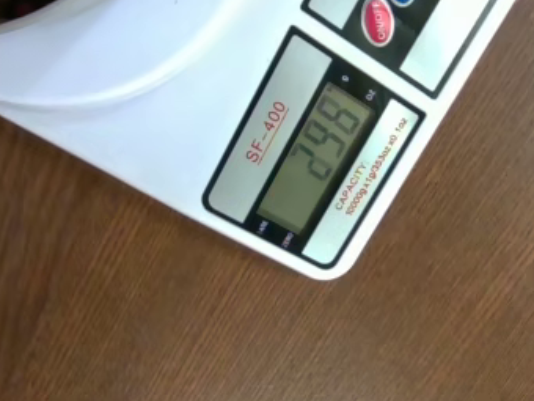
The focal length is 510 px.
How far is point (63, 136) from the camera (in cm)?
17.0
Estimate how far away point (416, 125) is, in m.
0.183
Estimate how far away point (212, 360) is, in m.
0.223
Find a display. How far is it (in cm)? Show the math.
Pixel: (341, 115)
Edge pixels: (278, 224), (352, 96)
Apparent span = √((352 - 278)² + (224 - 96)²) = 148 px
Real span ≈ 5.2 cm
Distance = focal length · real span / apparent span = 510 · 5.2 / 148 = 17.9 cm
